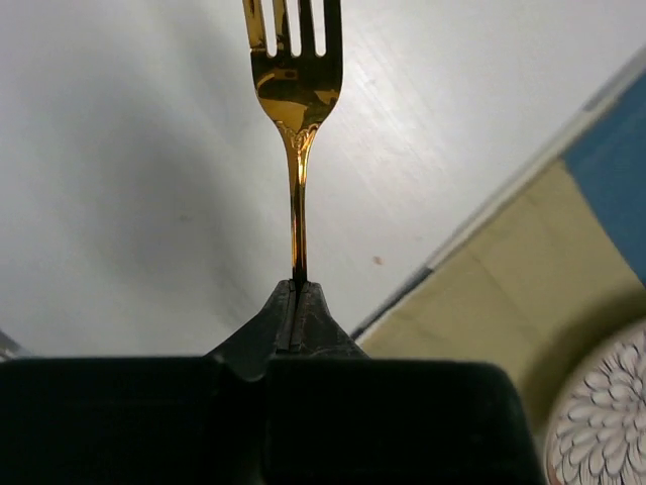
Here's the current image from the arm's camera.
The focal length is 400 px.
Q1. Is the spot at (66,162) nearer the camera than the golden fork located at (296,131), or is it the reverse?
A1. the golden fork located at (296,131)

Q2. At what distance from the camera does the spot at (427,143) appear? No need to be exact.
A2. around 0.23 m

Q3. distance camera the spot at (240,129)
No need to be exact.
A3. around 0.22 m

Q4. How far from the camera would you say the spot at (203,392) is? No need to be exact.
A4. around 0.04 m

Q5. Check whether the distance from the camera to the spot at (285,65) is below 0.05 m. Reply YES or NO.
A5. NO

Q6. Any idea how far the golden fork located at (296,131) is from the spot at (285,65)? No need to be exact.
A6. around 0.02 m

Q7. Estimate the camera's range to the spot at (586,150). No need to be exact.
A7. around 0.25 m

